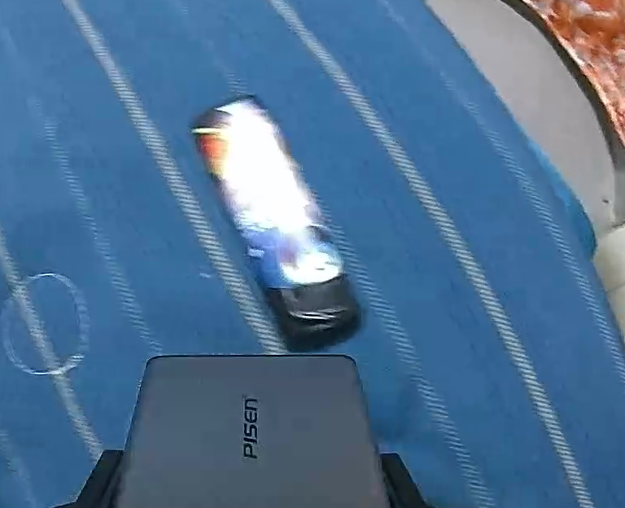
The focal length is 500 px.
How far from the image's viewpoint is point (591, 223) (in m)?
0.472

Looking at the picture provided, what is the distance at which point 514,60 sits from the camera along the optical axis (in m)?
0.515

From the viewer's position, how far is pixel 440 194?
16.2 centimetres

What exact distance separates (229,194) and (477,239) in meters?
0.081

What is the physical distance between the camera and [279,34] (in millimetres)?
175

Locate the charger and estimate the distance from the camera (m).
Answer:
(254, 448), 0.096 m

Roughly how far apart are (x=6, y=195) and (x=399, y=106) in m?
0.145

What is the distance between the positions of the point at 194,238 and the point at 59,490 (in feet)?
0.315

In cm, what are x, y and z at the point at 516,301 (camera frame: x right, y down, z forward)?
(6.7, 1.4, 15.4)

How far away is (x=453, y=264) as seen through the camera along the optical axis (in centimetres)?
15.6

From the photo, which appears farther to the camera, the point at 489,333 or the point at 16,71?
the point at 16,71

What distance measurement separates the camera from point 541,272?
0.514ft

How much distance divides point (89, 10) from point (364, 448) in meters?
0.195

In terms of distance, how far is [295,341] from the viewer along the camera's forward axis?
0.148m

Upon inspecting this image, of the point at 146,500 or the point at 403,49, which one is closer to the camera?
the point at 146,500

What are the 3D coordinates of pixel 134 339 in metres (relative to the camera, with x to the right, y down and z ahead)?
(-0.056, 0.026, 0.148)

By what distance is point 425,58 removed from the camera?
174 millimetres

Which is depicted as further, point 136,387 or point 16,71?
point 16,71
